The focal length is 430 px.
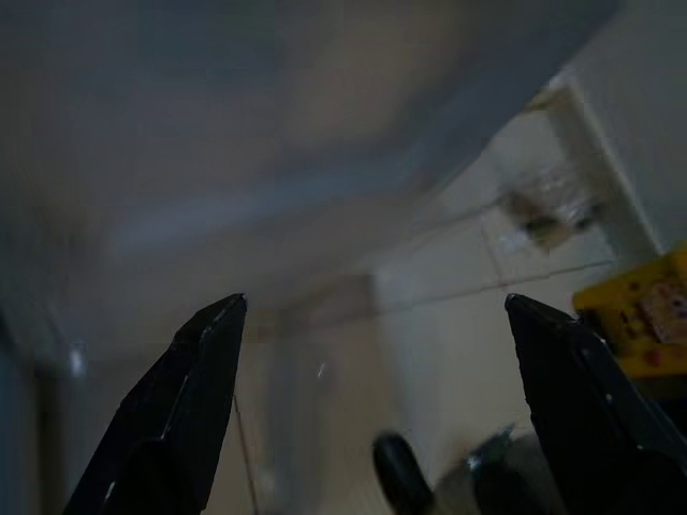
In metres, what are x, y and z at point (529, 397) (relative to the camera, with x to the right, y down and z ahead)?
(0.043, 0.032, 0.098)

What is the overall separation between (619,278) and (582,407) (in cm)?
90.0

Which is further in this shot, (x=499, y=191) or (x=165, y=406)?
(x=499, y=191)

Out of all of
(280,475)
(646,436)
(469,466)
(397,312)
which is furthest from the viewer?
(397,312)

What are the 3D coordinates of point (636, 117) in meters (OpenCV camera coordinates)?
(0.614, -0.295, 0.894)

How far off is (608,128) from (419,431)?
77.8cm

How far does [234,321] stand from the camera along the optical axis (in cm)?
10.4

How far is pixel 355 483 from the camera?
0.668m

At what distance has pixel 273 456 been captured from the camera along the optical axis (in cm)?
64.8

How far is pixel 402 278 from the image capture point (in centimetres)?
83.4

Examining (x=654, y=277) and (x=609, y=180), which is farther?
(x=609, y=180)

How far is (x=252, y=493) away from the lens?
620 mm

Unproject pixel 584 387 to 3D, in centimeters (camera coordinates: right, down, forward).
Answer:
(4.3, 2.3, 7.6)

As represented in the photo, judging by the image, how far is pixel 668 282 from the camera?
0.752 m

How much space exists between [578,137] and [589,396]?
3.660 ft

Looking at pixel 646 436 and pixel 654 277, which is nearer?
pixel 646 436

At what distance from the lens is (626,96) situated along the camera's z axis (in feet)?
2.961

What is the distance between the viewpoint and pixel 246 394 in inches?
26.31

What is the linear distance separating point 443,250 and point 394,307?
16.7 centimetres

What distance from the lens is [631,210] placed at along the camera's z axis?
941 millimetres

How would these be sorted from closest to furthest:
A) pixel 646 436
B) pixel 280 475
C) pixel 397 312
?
1. pixel 646 436
2. pixel 280 475
3. pixel 397 312

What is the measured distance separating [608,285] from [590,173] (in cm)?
30.3
